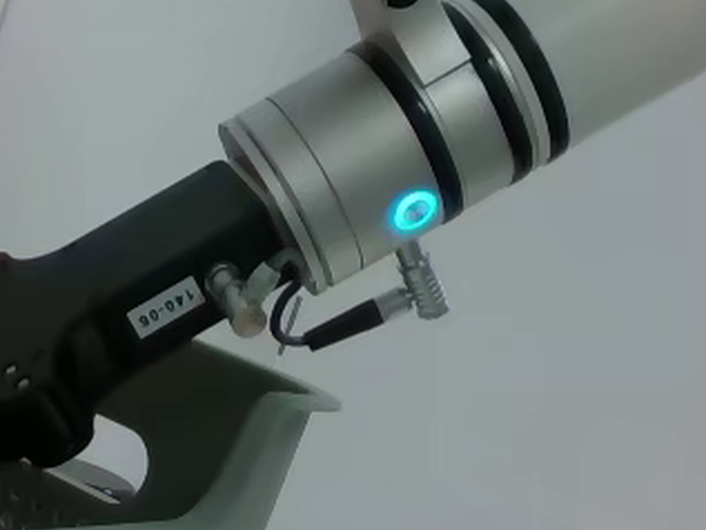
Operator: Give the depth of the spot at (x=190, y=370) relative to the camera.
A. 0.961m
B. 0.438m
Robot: B
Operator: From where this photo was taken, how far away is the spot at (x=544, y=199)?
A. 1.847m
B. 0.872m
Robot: B
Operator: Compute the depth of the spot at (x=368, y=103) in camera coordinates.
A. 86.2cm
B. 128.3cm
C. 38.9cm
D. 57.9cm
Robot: C
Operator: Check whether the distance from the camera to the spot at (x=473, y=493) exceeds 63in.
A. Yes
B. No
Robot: B
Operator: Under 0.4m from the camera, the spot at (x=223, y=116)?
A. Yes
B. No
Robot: B
